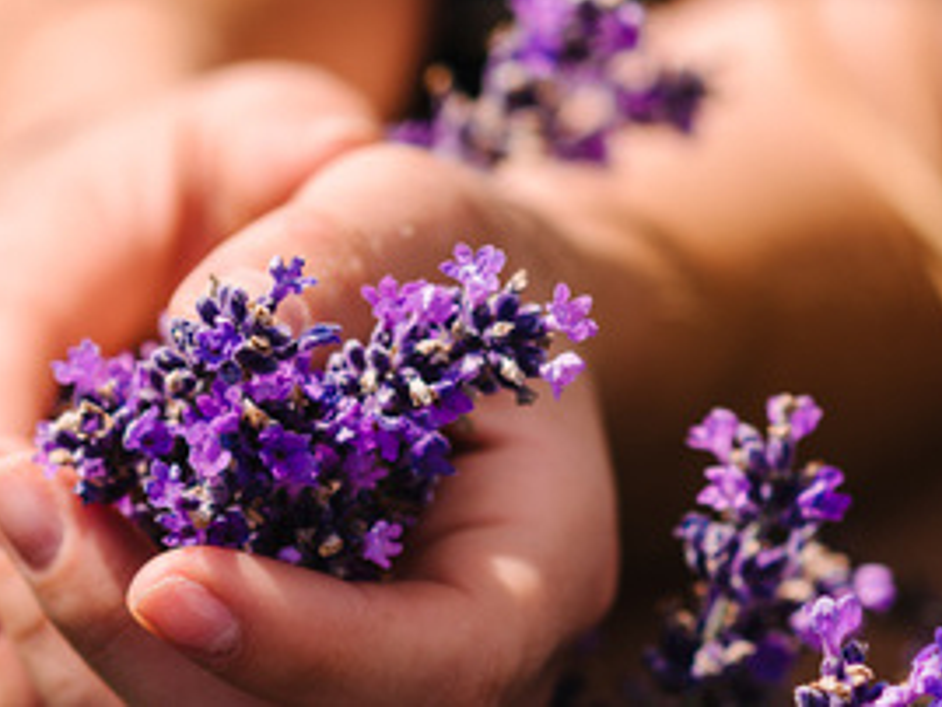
**Measure longest side of the bunch of lavender at (302, 421). Use cm. Answer in JSON.**
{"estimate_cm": 8.5}

**What's the distance from my viewpoint to the bunch of lavender at (302, 421)? Use cm. Answer in JSON.**
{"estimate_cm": 31.9}

